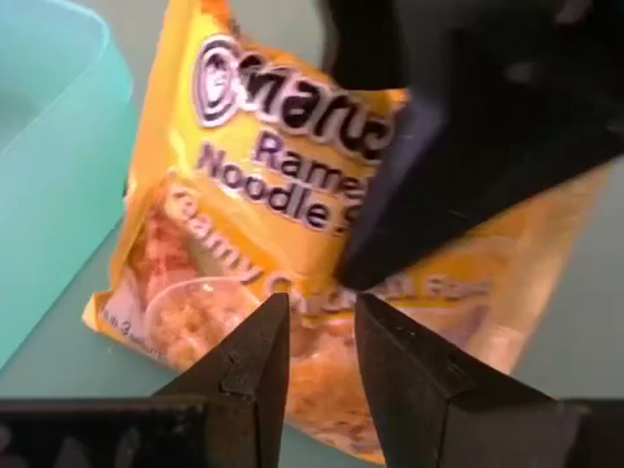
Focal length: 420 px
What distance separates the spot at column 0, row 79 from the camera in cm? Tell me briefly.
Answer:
Maybe 20.3 centimetres.
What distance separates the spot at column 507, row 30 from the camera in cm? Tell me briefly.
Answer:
Maybe 6.4 centimetres.
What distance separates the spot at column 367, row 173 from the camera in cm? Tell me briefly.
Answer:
Maybe 9.6 centimetres.
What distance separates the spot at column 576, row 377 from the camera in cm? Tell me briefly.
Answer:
Maybe 14.1 centimetres.
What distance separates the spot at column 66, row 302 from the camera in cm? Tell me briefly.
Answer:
Maybe 15.2 centimetres.
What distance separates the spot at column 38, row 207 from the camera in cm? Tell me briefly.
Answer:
Maybe 12.1 centimetres.
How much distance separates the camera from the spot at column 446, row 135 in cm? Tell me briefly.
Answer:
Maybe 7.9 centimetres.
